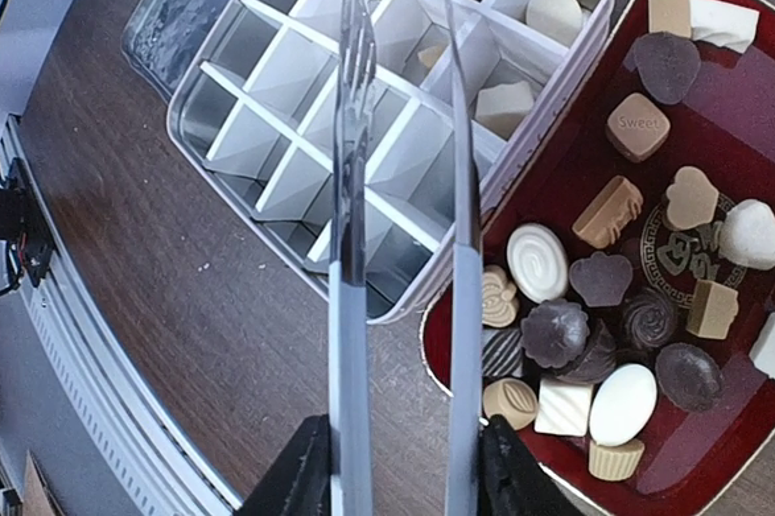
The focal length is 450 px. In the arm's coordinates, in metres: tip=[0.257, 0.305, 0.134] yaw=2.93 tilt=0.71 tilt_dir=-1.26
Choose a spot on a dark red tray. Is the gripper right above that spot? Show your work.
Dark red tray: pixel (742, 126)
Where the gripper would land: (405, 435)
Gap right in the image: about 0.126 m
Gap up in the image: about 0.098 m
Image right, in the arm's axes = (cos(yaw), sin(yaw)) = (cos(2.93), sin(2.93)) = (-0.978, 0.210)
Image up, in the arm's axes = (-sin(yaw), cos(yaw)) = (-0.210, -0.978)
Move = gap right * image right + gap up * image up = 0.126 * (-0.978, 0.210) + 0.098 * (-0.210, -0.978) = (-0.144, -0.069) m
Goal = tip + move = (0.257, 0.305) + (-0.144, -0.069) = (0.113, 0.236) m
Length of the move = sqrt((-0.144)^2 + (-0.069)^2) = 0.160 m
Lined up (within 0.02 m)? 0.160 >= 0.02, so no
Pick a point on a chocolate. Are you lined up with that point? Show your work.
Chocolate: pixel (689, 378)
Where the gripper would land: (405, 435)
Gap right in the image: about 0.085 m
Gap up in the image: about -0.012 m (as if seen from straight overhead; perspective puts the point's pixel above the landing spot)
Image right, in the arm's axes = (cos(yaw), sin(yaw)) = (cos(2.93), sin(2.93)) = (-0.978, 0.210)
Image up, in the arm's axes = (-sin(yaw), cos(yaw)) = (-0.210, -0.978)
Move = gap right * image right + gap up * image up = 0.085 * (-0.978, 0.210) + (-0.012) * (-0.210, -0.978) = (-0.081, 0.030) m
Goal = tip + move = (0.257, 0.305) + (-0.081, 0.030) = (0.176, 0.335) m
Length of the move = sqrt((-0.081)^2 + 0.030^2) = 0.086 m
Lined up (within 0.02 m)? 0.086 >= 0.02, so no
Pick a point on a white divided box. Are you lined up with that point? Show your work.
White divided box: pixel (255, 99)
Where the gripper would land: (405, 435)
Gap right in the image: about -0.108 m
Gap up in the image: about 0.125 m
Image right, in the arm's axes = (cos(yaw), sin(yaw)) = (cos(2.93), sin(2.93)) = (-0.978, 0.210)
Image up, in the arm's axes = (-sin(yaw), cos(yaw)) = (-0.210, -0.978)
Move = gap right * image right + gap up * image up = -0.108 * (-0.978, 0.210) + 0.125 * (-0.210, -0.978) = (0.079, -0.145) m
Goal = tip + move = (0.257, 0.305) + (0.079, -0.145) = (0.336, 0.160) m
Length of the move = sqrt(0.079^2 + (-0.145)^2) = 0.165 m
Lined up (within 0.02 m)? 0.165 >= 0.02, so no
